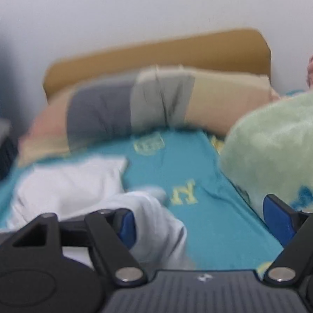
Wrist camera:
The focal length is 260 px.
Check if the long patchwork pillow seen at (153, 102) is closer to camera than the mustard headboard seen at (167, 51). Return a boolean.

true

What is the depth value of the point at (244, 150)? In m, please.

0.340 metres.

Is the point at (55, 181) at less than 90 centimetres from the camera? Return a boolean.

true

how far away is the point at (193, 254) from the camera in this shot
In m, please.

0.312 metres.

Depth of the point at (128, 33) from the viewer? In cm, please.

Roughly 92.3 centimetres from the viewpoint.

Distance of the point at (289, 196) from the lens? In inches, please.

Roughly 10.8 inches.

